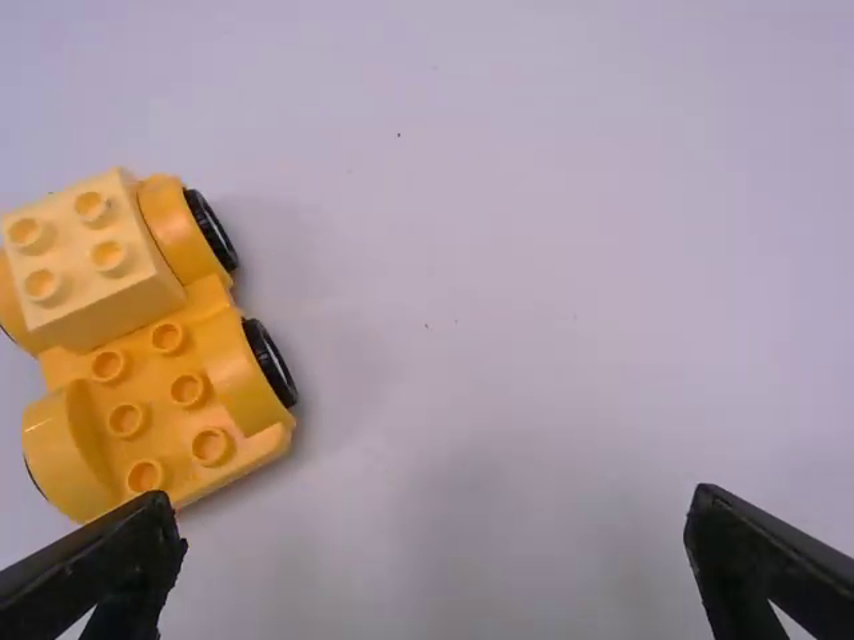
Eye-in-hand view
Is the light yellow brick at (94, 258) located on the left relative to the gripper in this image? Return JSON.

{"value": true}

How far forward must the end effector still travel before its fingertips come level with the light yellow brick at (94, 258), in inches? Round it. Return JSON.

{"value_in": 2}

